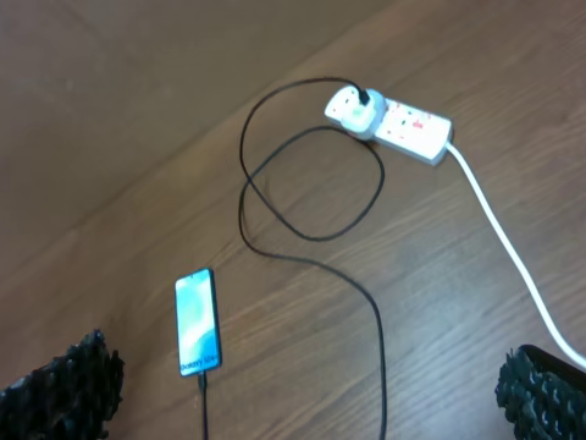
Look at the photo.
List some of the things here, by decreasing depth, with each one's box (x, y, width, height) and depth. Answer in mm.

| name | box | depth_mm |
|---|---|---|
| smartphone | [175, 268, 47, 108] | 610 |
| white plug adapter | [325, 86, 128, 80] | 558 |

